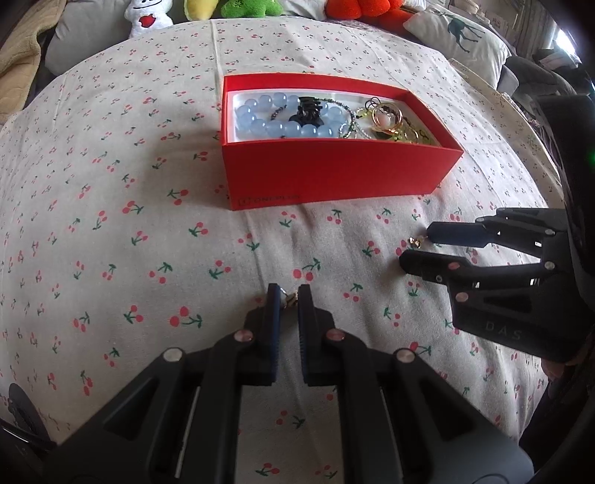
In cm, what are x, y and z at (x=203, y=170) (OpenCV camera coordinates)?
(-6.2, -4.7, 15.5)

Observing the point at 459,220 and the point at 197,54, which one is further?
the point at 197,54

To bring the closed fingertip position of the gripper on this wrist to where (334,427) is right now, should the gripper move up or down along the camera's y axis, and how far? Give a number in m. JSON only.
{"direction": "down", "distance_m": 0.066}

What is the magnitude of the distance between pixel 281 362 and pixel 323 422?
0.136 ft

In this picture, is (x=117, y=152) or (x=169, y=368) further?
(x=117, y=152)

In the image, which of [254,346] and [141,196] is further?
[141,196]

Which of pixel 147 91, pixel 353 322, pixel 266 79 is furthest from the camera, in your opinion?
pixel 147 91

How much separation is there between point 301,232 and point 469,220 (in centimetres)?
16.5

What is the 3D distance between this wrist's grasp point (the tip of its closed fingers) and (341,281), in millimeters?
34

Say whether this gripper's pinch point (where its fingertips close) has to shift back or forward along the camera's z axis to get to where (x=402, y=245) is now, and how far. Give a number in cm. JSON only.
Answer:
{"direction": "forward", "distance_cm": 1.9}

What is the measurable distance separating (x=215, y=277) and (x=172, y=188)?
73mm

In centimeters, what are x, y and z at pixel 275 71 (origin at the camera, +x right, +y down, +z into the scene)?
(-1.5, -19.6, 22.6)

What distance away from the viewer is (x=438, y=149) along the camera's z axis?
0.13 m

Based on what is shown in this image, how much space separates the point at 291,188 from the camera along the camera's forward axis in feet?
0.46

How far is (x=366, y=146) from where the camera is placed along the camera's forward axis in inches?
4.66

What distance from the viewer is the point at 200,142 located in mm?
169

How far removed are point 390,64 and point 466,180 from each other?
11.58 inches

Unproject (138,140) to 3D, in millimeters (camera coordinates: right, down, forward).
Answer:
(-137, -86, 164)

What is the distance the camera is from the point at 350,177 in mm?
141

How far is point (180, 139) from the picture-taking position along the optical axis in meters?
0.17

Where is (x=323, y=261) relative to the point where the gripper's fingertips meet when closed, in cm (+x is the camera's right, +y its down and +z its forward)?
(2.3, -1.8, 0.9)

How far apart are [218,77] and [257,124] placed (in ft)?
0.52

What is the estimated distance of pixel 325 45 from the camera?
0.29 metres

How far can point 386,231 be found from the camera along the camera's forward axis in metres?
0.15

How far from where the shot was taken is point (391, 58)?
323mm

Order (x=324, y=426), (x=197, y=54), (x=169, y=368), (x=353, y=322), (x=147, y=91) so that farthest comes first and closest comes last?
1. (x=197, y=54)
2. (x=147, y=91)
3. (x=353, y=322)
4. (x=324, y=426)
5. (x=169, y=368)

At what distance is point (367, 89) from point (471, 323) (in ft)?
0.65
